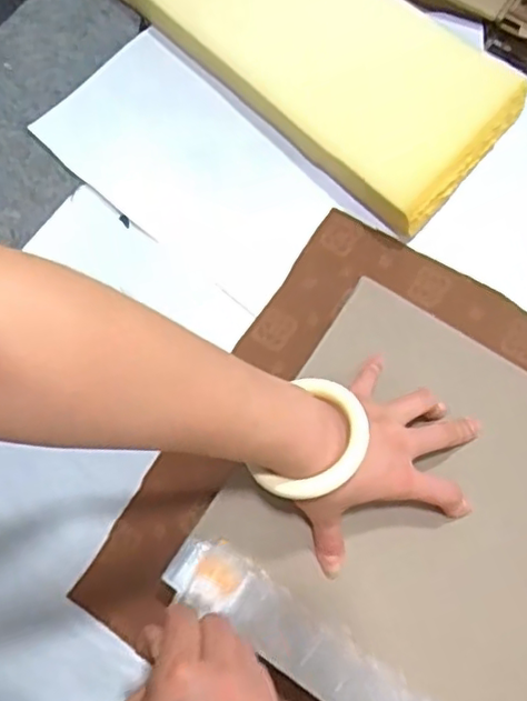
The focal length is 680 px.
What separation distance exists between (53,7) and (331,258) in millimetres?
419

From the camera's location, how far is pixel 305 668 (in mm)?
491

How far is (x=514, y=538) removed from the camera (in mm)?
516

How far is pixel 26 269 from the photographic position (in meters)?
0.262

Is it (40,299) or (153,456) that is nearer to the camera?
(40,299)

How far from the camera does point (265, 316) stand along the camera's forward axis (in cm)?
62.1

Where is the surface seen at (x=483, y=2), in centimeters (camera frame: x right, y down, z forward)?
(22.7, -36.0, 67.7)

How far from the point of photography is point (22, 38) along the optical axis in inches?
27.84

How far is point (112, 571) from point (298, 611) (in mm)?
154

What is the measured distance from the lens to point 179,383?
12.61 inches

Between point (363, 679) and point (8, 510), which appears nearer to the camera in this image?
point (363, 679)

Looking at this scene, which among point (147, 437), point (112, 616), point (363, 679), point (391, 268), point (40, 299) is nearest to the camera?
point (40, 299)

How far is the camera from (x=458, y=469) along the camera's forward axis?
0.528m

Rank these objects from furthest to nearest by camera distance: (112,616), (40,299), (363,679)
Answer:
1. (112,616)
2. (363,679)
3. (40,299)

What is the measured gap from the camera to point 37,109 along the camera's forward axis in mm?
675

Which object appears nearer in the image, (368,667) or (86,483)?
(368,667)

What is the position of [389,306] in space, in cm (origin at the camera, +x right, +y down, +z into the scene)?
(10.2, -3.7, 55.0)

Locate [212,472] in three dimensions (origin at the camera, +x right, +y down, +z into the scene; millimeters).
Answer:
(-42, 100, 570)

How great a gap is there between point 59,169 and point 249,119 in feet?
0.634

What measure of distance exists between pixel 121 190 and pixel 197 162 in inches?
3.28

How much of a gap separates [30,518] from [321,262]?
0.332m

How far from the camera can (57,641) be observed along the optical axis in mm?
539

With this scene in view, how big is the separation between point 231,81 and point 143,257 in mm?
196
